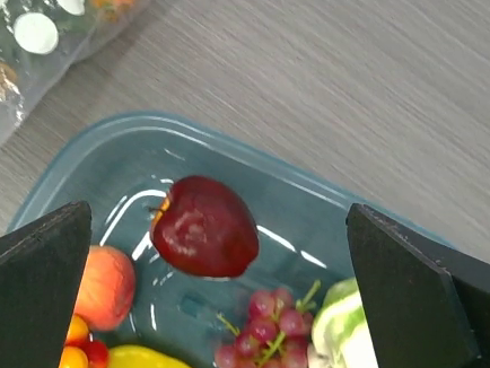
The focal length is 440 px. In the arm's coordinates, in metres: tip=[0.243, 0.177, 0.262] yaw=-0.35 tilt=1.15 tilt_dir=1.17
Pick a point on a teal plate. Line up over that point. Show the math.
Teal plate: pixel (122, 164)
Where the gripper would land: (195, 250)
Gap right in the image ≈ -0.061 m
Gap up in the image ≈ 0.070 m
Image right, in the arm's axes = (cos(yaw), sin(yaw)) = (cos(-0.35), sin(-0.35)) = (0.939, -0.343)
Image up, in the arm's axes = (-sin(yaw), cos(yaw)) = (0.343, 0.939)
Move = gap right × image right + gap up × image up = -0.061 × (0.939, -0.343) + 0.070 × (0.343, 0.939) = (-0.033, 0.087) m
Target = tip + move = (0.243, 0.177) + (-0.033, 0.087) = (0.210, 0.264) m
Distance to move = √((-0.033)² + 0.087²) = 0.093 m
Lined up before moving (within 0.02 m)? 0.093 ≥ 0.02, so no
